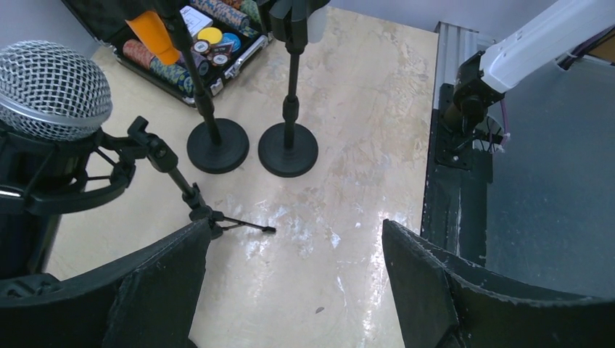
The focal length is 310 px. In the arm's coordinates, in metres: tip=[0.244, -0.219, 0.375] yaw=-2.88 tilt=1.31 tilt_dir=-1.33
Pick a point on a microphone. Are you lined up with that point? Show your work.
Microphone: pixel (56, 105)
Where the gripper would land, going straight down: (291, 300)
Gap right in the image ≈ -0.117 m
Gap up in the image ≈ 0.054 m
Image right, in the arm's axes = (cos(yaw), sin(yaw)) = (cos(-2.88), sin(-2.88)) = (-0.966, -0.259)
Image up, in the arm's axes = (-sin(yaw), cos(yaw)) = (0.259, -0.966)
Move = gap right × image right + gap up × image up = -0.117 × (-0.966, -0.259) + 0.054 × (0.259, -0.966) = (0.127, -0.022) m
Target = tip + move = (0.244, -0.219) + (0.127, -0.022) = (0.371, -0.241) m
Length of the move = √(0.127² + (-0.022)²) = 0.129 m
Lined up (within 0.02 m)? 0.129 ≥ 0.02, so no
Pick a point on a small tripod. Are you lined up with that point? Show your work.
Small tripod: pixel (139, 146)
Where the gripper would land, going straight down: (291, 300)
Gap right in the image ≈ -0.119 m
Gap up in the image ≈ 0.082 m
Image right, in the arm's axes = (cos(yaw), sin(yaw)) = (cos(-2.88), sin(-2.88)) = (-0.966, -0.259)
Image up, in the arm's axes = (-sin(yaw), cos(yaw)) = (0.259, -0.966)
Move = gap right × image right + gap up × image up = -0.119 × (-0.966, -0.259) + 0.082 × (0.259, -0.966) = (0.136, -0.048) m
Target = tip + move = (0.244, -0.219) + (0.136, -0.048) = (0.380, -0.267) m
Length of the move = √(0.136² + (-0.048)²) = 0.144 m
Lined up (within 0.02 m)? 0.144 ≥ 0.02, so no
